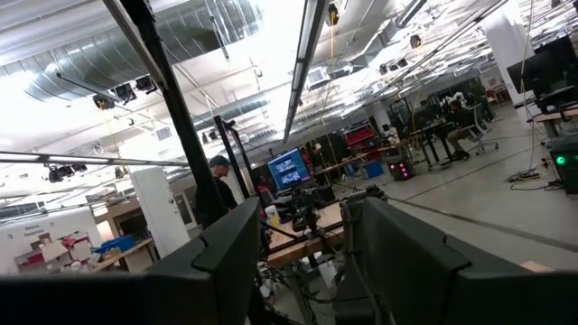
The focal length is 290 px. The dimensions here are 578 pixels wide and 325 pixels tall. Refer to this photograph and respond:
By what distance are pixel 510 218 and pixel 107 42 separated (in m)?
3.999

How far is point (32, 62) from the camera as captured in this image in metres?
2.180

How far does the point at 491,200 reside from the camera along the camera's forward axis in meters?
3.526

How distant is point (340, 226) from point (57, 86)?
2565mm

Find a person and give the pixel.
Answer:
(220,184)

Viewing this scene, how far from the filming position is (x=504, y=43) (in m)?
4.575

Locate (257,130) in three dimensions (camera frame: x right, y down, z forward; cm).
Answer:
(-57.3, -56.6, 565.8)

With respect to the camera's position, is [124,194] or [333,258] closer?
[333,258]

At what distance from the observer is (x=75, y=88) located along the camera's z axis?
2.518 m

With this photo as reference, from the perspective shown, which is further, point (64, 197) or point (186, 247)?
point (64, 197)

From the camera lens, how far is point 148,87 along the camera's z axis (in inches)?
142.27

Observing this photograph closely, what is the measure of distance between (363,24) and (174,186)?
14.976 feet

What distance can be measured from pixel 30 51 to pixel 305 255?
233.5 centimetres

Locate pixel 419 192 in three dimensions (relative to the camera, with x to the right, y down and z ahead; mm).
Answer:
(2238, 559, 4956)

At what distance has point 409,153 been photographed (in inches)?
235.02

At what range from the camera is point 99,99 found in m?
3.382

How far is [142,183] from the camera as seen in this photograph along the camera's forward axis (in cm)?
551.7
